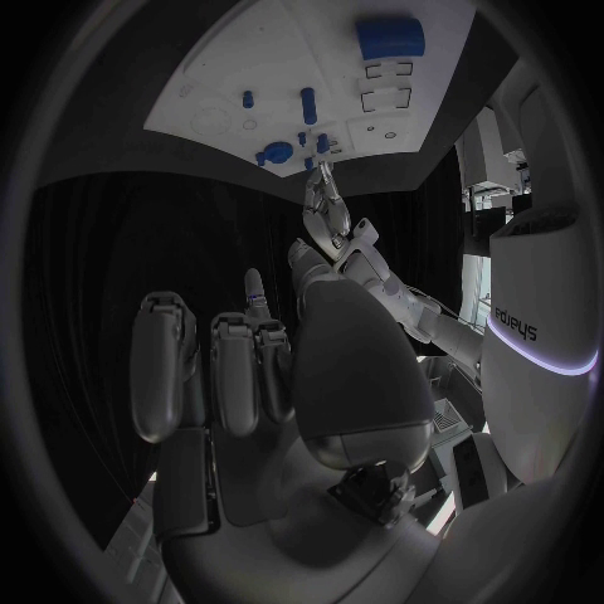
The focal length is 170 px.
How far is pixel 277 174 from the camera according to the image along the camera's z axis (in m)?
0.42

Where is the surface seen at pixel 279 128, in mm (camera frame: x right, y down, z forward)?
(-30, -239, 235)

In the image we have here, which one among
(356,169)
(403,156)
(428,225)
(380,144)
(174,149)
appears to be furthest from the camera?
(428,225)

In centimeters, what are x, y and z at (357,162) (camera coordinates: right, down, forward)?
(16.7, -30.6, 39.2)

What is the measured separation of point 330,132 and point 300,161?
0.14 m

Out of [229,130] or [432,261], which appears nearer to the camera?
[229,130]

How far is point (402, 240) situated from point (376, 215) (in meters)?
0.29

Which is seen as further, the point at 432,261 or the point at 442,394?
the point at 442,394

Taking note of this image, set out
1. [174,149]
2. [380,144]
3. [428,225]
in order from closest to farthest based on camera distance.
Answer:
1. [174,149]
2. [380,144]
3. [428,225]

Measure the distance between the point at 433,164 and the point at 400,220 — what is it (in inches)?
38.06

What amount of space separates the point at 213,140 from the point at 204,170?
12.0 cm

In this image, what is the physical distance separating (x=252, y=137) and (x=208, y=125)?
3.35 inches

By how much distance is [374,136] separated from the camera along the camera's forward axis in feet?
0.82

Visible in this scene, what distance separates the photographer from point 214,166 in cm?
31.5

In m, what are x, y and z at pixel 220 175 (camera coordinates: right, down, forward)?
(-0.197, -0.259, 0.364)

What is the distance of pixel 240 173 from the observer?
1.264 ft

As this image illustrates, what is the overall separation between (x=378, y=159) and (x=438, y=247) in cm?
127.1

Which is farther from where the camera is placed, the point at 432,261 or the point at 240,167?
the point at 432,261

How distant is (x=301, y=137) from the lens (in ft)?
0.85

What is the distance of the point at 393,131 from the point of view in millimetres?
223

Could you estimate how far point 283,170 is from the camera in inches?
16.08

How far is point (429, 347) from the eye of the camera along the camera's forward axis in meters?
1.22

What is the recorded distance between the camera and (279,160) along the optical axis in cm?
31.0
